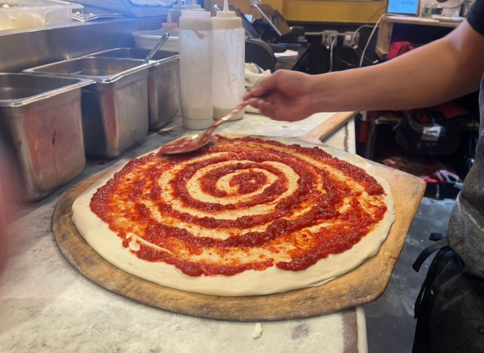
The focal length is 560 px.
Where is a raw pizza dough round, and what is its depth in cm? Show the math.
Location: (244, 277)
Opposite edges: (86, 241), (387, 234)
Apparent size = √((387 - 86)² + (241 - 234)²) = 301 px
Physical size ≈ 36.1 cm
Distance = focal length × physical size / apparent size = 560 × 36.1 / 301 = 67.2 cm
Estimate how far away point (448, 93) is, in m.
0.833
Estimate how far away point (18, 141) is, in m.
0.722
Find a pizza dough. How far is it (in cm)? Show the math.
Location: (231, 212)
Opposite edges: (77, 227), (394, 214)
Apparent size = √((394 - 77)² + (227 - 214)²) = 317 px
Physical size ≈ 41.5 cm
Distance = focal length × physical size / apparent size = 560 × 41.5 / 317 = 73.3 cm
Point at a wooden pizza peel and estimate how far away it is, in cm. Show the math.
Location: (252, 306)
Opposite edges: (80, 271), (402, 245)
Apparent size = √((402 - 80)² + (271 - 245)²) = 323 px
Physical size ≈ 37.3 cm
Distance = focal length × physical size / apparent size = 560 × 37.3 / 323 = 64.7 cm
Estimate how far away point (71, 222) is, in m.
0.746
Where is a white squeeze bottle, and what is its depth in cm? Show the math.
Location: (196, 68)
Opposite edges: (195, 10), (197, 128)
Apparent size = √((197 - 195)² + (128 - 10)²) = 118 px
Physical size ≈ 22.2 cm
Distance = focal length × physical size / apparent size = 560 × 22.2 / 118 = 105.4 cm
